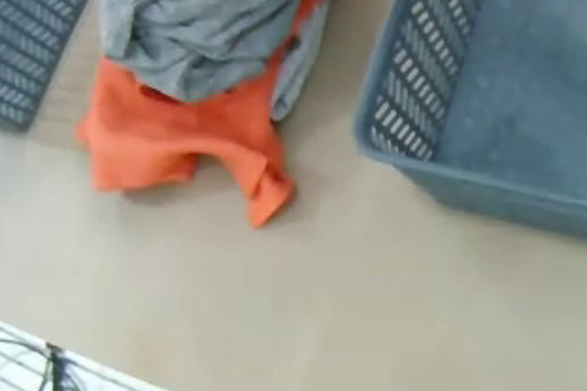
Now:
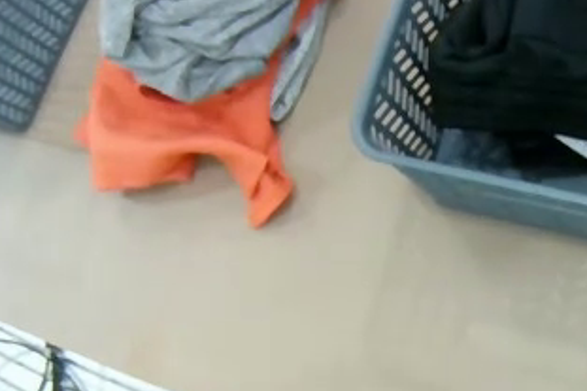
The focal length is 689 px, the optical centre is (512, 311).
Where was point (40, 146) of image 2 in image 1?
[41, 146]
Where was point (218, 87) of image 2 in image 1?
[218, 88]
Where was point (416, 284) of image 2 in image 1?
[416, 285]
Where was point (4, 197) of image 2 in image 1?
[4, 197]
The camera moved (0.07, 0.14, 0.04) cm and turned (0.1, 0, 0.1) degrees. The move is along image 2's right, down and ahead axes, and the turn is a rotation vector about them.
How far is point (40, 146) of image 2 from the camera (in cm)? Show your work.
Same point in image 1: (41, 146)
Lens distortion: too large to triangulate
Depth by eye: about 56.0 cm
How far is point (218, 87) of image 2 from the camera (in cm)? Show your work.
Same point in image 1: (218, 88)
Lens distortion: too large to triangulate
Depth by eye: about 46.3 cm
